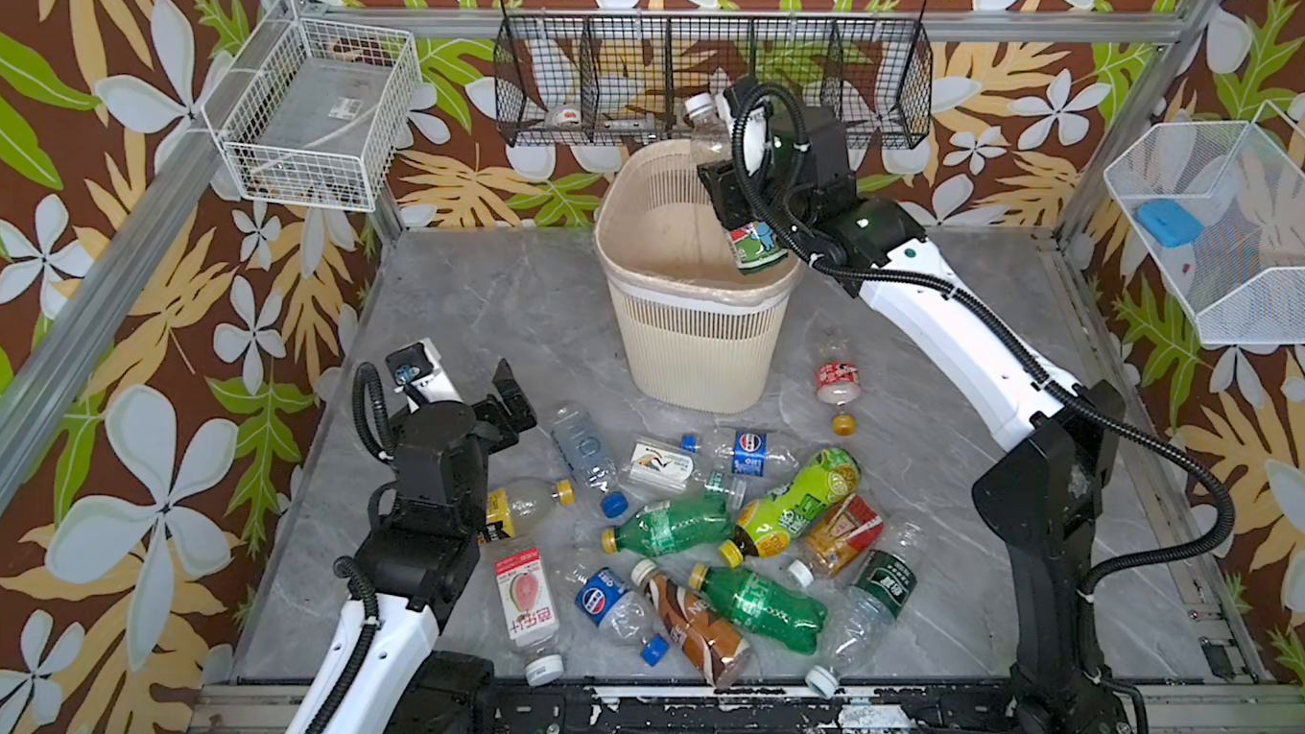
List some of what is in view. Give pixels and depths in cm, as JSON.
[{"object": "black base rail", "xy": [579, 729], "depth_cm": 76.4}]
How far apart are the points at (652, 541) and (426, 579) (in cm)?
34.7
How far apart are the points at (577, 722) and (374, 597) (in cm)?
37.4
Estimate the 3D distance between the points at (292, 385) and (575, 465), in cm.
41.1
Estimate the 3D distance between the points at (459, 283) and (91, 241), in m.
0.56
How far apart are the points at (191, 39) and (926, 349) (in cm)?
82.8
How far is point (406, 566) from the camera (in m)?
0.55
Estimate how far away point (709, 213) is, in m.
0.99
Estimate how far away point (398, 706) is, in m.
0.62
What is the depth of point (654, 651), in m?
0.78
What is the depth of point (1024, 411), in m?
0.52
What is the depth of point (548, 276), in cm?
116.2
